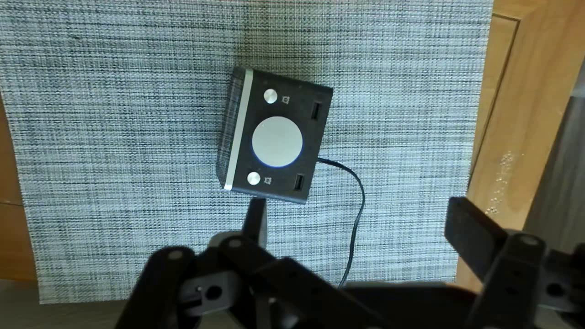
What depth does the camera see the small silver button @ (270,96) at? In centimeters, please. 25.6
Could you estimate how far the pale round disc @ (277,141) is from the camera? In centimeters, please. 26.2
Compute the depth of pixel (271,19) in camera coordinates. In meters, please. 0.300
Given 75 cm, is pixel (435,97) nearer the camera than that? yes
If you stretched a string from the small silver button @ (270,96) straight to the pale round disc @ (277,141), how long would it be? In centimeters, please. 3.5
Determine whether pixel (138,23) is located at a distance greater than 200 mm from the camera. yes
